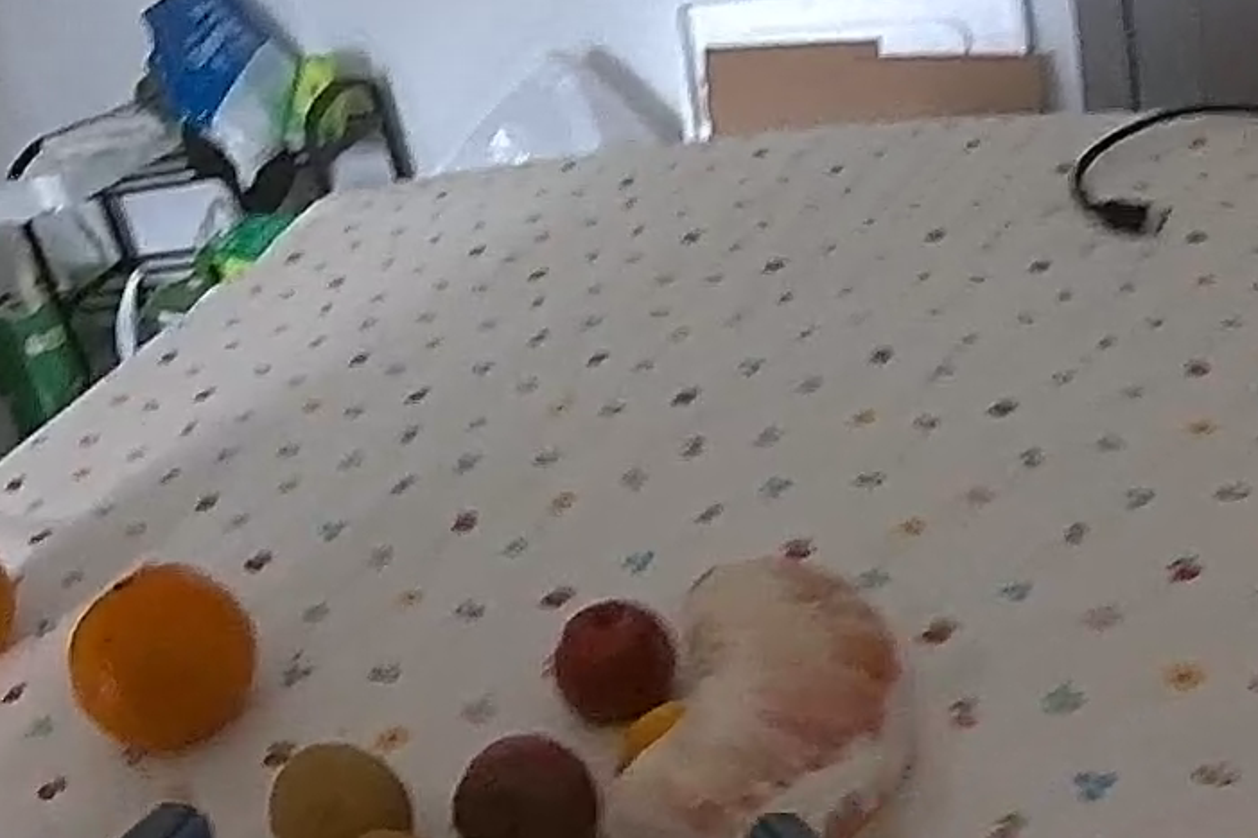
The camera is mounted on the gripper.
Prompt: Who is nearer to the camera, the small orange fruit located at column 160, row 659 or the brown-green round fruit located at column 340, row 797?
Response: The brown-green round fruit

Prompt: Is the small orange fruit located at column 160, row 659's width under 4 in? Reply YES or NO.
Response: YES

